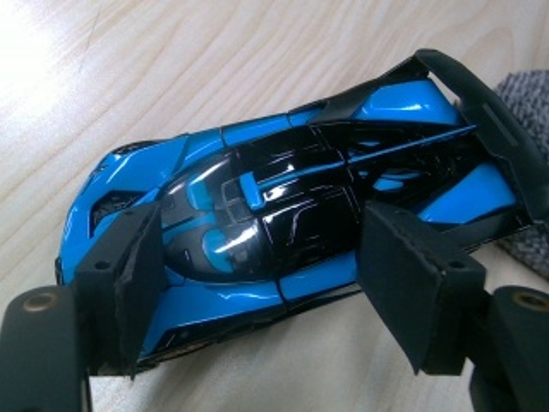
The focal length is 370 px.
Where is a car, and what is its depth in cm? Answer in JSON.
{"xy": [258, 186], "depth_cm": 9.2}
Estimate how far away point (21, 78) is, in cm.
17.0
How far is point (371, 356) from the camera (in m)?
0.118
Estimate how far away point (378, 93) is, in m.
0.126
